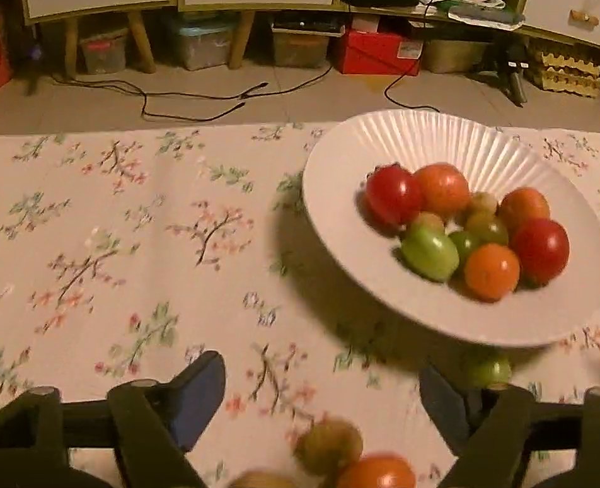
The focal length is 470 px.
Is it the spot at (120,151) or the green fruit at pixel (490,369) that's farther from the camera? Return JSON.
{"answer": "spot at (120,151)"}
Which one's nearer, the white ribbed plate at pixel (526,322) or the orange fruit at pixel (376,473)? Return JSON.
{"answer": "orange fruit"}
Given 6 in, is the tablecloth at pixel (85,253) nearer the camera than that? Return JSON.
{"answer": false}
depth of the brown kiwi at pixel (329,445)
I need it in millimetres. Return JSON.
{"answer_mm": 192}
